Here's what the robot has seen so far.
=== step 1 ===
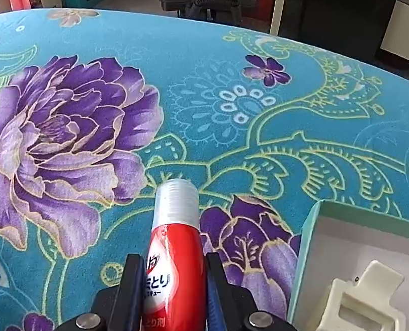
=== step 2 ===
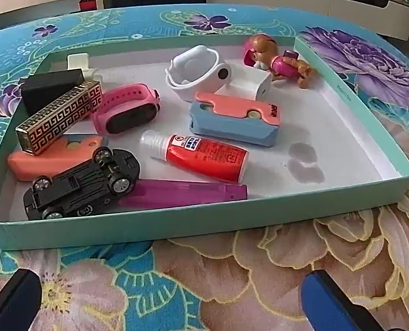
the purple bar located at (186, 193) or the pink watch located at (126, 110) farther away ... the pink watch
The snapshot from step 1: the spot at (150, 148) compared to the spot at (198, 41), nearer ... the spot at (150, 148)
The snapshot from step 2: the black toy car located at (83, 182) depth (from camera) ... 17.2 cm
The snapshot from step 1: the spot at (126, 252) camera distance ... 16.2 cm
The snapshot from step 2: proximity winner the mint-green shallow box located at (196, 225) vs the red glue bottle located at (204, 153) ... the mint-green shallow box
